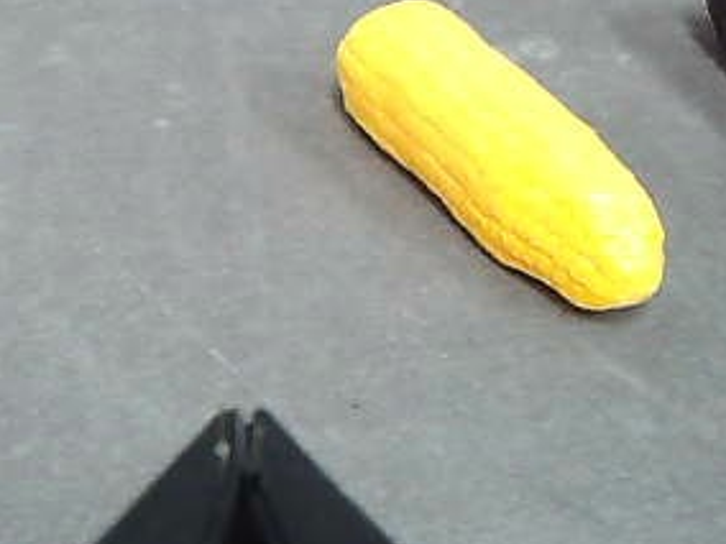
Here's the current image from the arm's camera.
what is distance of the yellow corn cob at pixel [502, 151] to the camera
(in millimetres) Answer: Depth: 320 millimetres.
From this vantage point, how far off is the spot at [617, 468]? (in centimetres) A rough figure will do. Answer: It's 27 centimetres away.
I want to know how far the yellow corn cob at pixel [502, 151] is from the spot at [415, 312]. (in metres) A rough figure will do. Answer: It comes to 0.05 metres.
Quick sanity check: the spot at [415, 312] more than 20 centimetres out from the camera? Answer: yes
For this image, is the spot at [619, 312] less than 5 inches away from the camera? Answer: no
